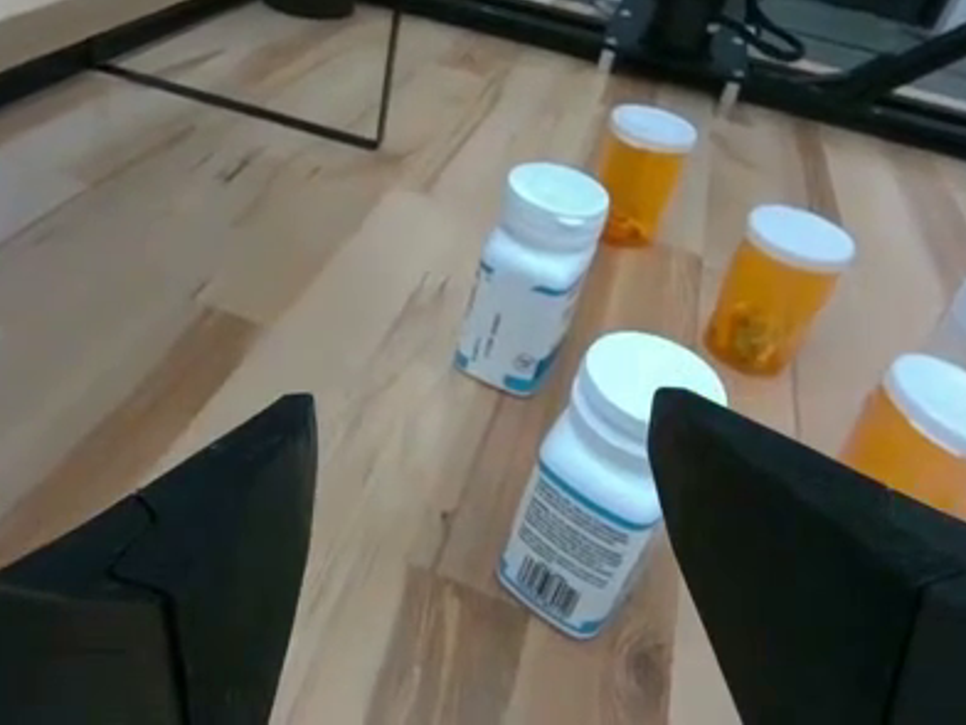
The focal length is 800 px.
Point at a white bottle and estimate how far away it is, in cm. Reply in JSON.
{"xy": [585, 528], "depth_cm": 21.7}
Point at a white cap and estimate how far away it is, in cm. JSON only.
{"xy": [952, 405], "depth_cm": 24.8}
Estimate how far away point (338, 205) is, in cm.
43.0
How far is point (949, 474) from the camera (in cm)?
24.3
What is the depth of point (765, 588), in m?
0.078
